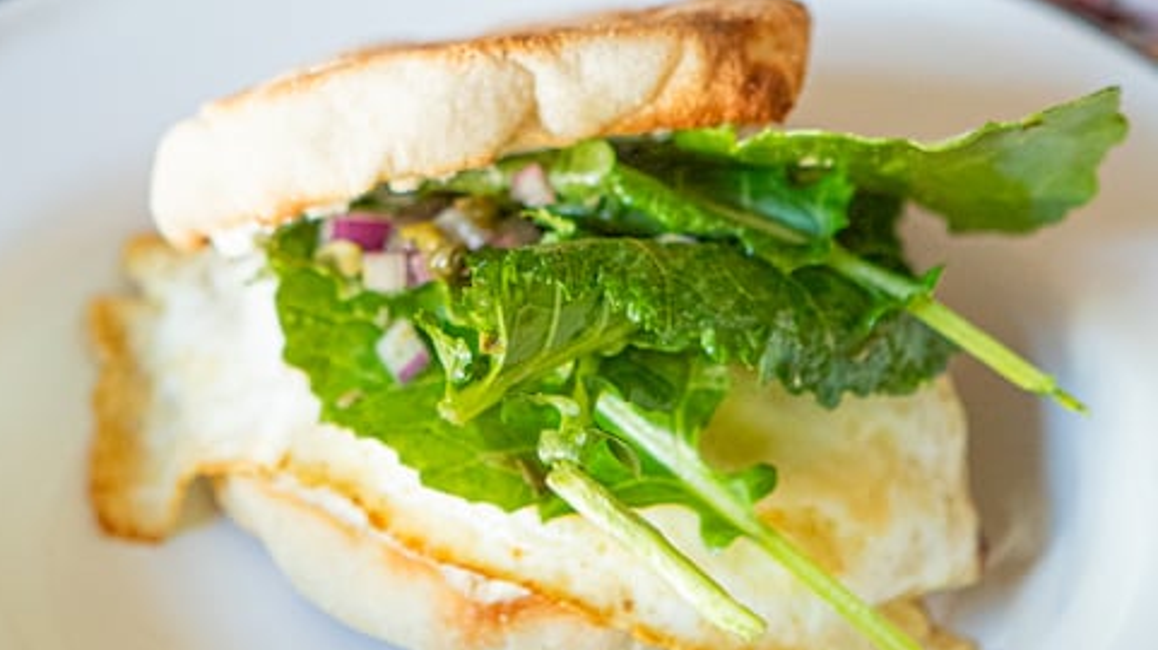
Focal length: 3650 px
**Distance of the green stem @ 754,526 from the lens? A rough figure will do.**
49 centimeters

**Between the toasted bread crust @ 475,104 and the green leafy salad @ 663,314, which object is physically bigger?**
The green leafy salad

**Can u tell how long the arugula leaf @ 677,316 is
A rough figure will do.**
7 centimeters

